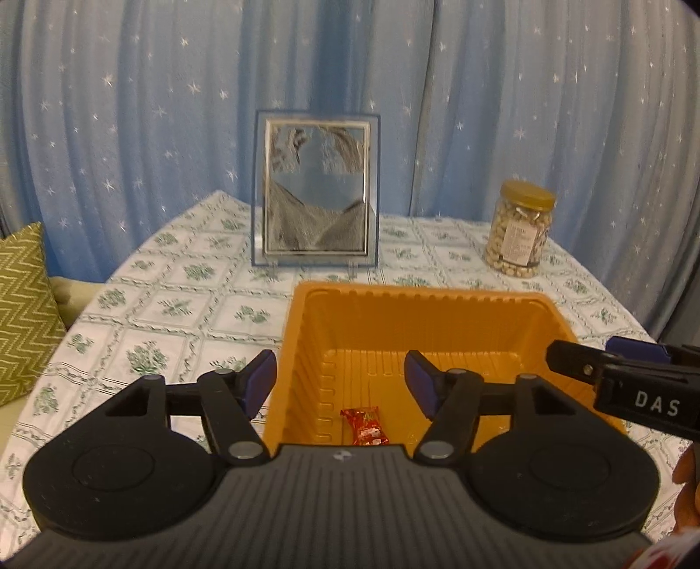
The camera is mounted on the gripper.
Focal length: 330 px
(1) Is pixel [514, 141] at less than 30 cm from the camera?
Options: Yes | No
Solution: No
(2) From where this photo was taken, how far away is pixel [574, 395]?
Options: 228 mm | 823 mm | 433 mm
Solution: 228 mm
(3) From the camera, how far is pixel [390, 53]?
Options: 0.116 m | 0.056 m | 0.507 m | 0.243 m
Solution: 0.507 m
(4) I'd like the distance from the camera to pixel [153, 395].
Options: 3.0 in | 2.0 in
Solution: 3.0 in
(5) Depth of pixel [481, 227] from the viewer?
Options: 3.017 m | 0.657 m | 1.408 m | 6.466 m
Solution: 0.657 m
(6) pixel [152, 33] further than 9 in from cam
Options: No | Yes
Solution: Yes
